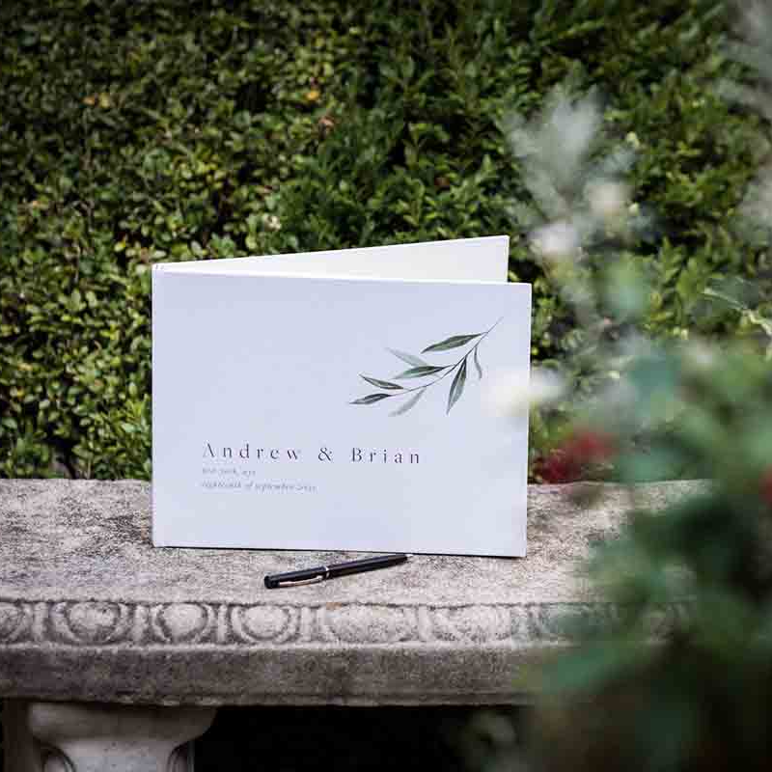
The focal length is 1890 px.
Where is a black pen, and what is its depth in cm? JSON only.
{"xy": [332, 570], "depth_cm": 151.2}
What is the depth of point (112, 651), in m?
1.428
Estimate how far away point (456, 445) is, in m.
1.529
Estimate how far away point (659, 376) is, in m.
0.964
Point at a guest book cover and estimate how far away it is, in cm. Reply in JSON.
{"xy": [341, 399], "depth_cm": 151.8}
